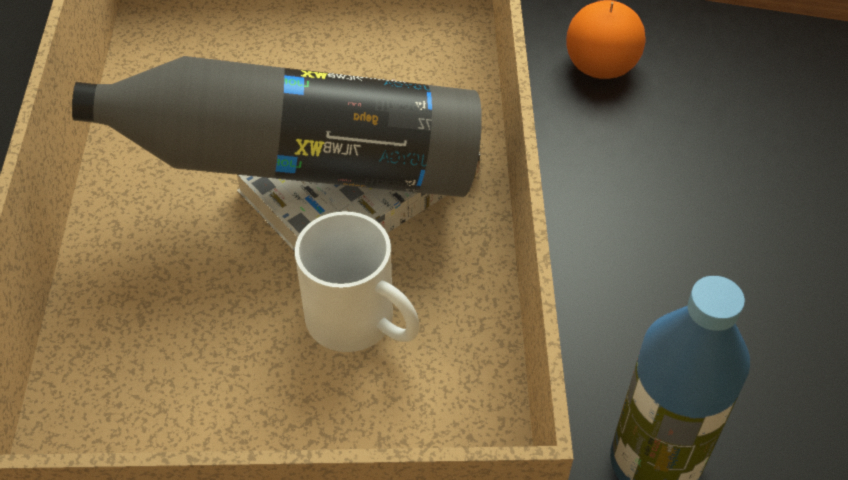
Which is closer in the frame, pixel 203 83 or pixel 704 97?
pixel 203 83

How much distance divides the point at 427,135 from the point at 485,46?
25.9cm

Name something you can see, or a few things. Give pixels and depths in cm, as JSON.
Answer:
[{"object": "bottle", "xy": [294, 124], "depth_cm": 80.4}]

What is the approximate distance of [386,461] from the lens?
0.65 m

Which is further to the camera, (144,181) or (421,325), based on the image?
(144,181)

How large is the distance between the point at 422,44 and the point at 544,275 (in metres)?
0.40

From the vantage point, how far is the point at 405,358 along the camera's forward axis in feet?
2.71

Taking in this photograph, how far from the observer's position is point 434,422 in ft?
2.60

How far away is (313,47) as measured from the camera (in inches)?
41.25

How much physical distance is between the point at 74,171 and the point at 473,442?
429 millimetres

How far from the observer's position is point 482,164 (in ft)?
3.12

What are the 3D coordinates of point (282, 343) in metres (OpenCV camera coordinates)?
(-0.111, 0.081, 0.835)

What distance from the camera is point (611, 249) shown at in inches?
35.32

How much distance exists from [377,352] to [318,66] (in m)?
0.33

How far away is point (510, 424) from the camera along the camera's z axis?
0.79 meters

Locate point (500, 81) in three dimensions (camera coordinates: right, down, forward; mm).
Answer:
(73, -151, 1013)

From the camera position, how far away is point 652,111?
1.00 m
